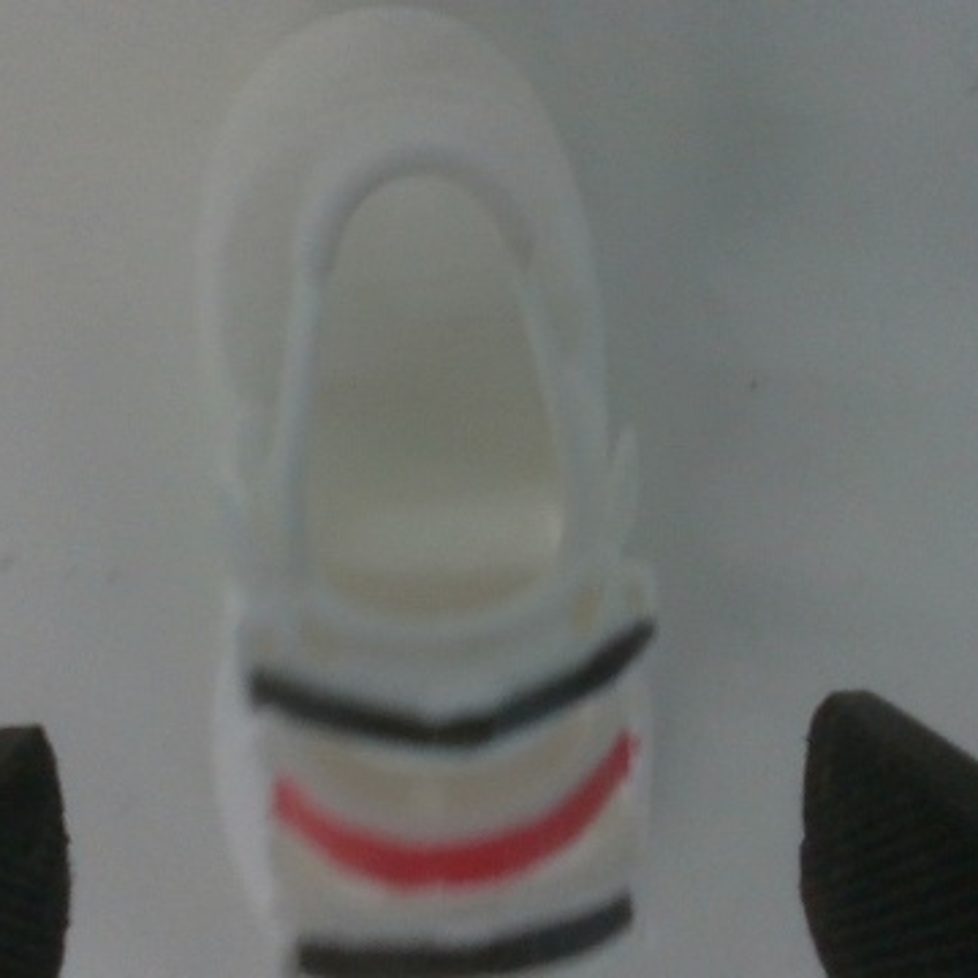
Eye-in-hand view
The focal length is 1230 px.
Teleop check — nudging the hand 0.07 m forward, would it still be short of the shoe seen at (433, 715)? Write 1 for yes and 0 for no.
0
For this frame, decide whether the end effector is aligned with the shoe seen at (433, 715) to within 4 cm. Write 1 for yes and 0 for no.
1
